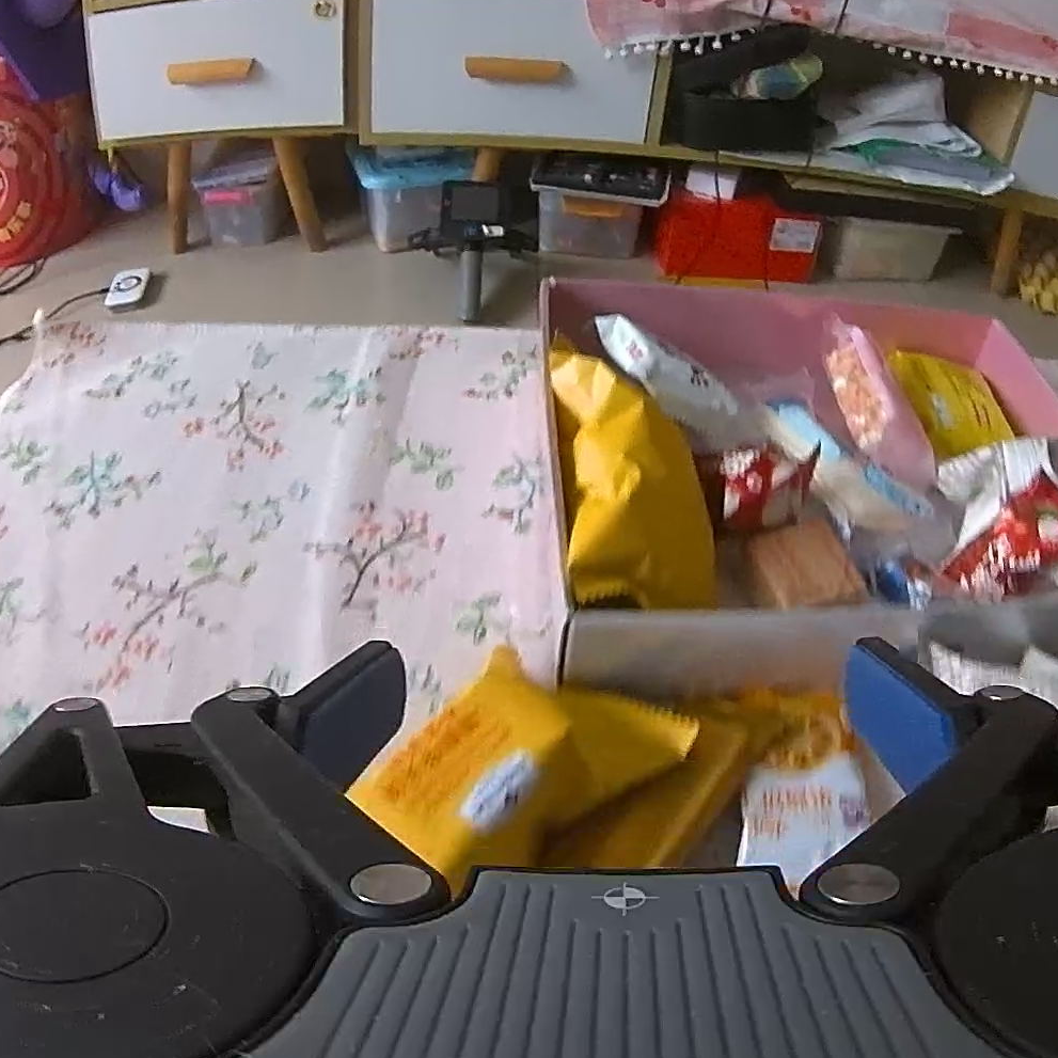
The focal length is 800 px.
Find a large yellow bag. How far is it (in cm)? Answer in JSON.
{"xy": [640, 539], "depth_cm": 24.4}
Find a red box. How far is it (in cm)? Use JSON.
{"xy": [706, 240], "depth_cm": 107.1}
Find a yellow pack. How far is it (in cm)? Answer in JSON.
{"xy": [462, 794], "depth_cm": 18.3}
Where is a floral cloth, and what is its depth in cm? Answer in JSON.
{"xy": [177, 515], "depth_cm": 28.6}
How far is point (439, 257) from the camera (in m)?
1.062
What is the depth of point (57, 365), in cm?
33.7
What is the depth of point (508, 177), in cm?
101.0
